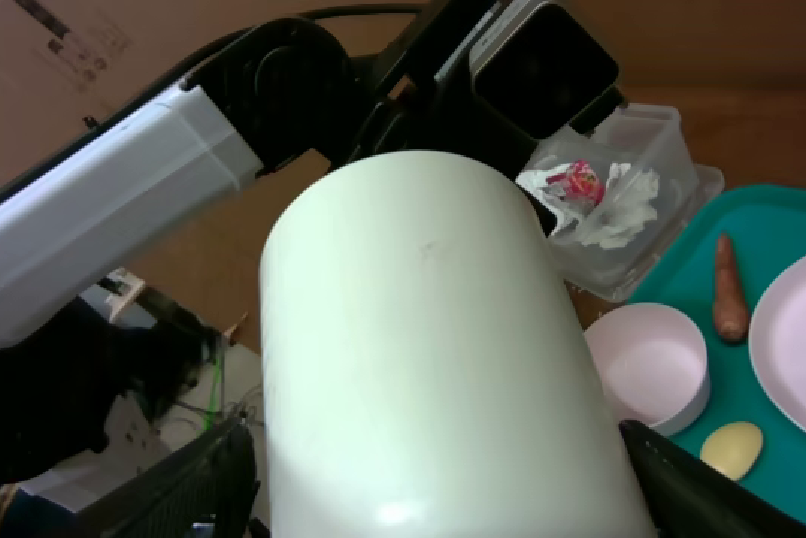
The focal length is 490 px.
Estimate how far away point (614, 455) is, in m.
0.076
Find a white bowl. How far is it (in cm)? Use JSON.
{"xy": [645, 338], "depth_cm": 44.6}
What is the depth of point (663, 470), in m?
0.074
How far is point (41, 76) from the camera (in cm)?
72.9
